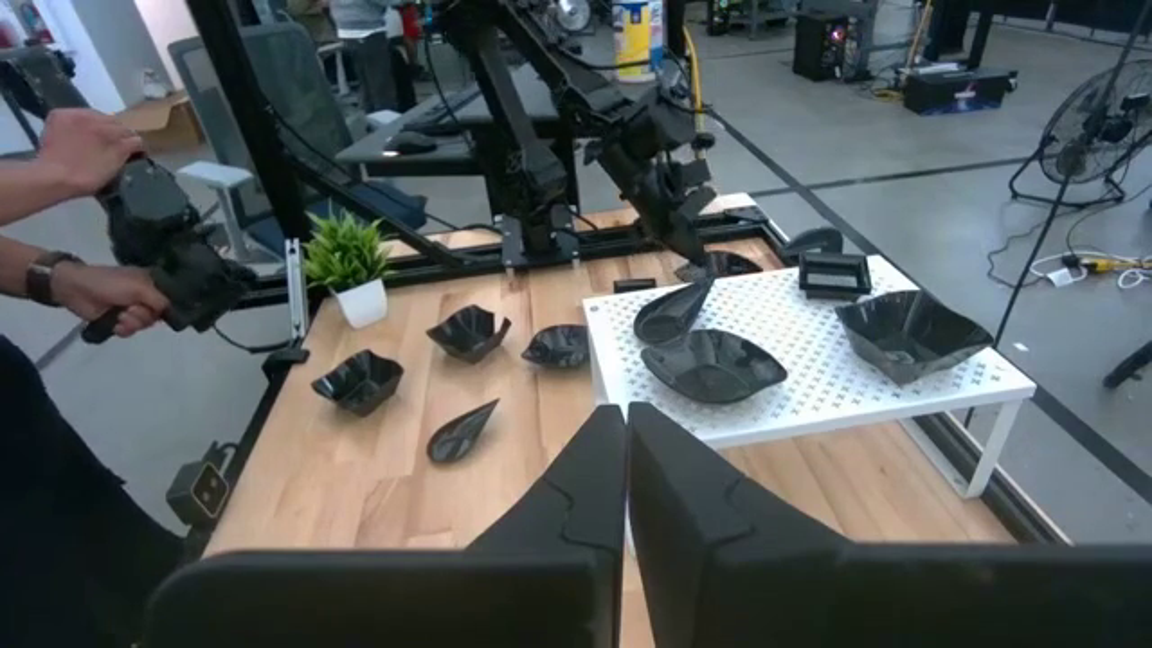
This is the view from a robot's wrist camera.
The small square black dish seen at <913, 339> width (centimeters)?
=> About 9.3 cm, judging by the image.
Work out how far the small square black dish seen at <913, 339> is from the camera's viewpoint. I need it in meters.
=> Somewhere near 0.477 m.
